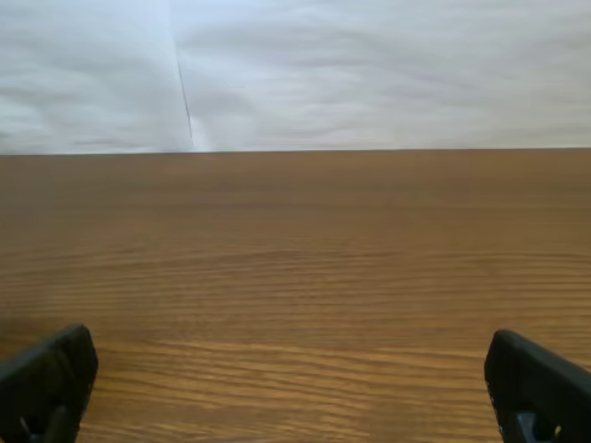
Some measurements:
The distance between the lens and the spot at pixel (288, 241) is 43.3 cm.
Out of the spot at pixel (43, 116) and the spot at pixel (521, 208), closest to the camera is the spot at pixel (521, 208).
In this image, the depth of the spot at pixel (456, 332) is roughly 31.9 cm.
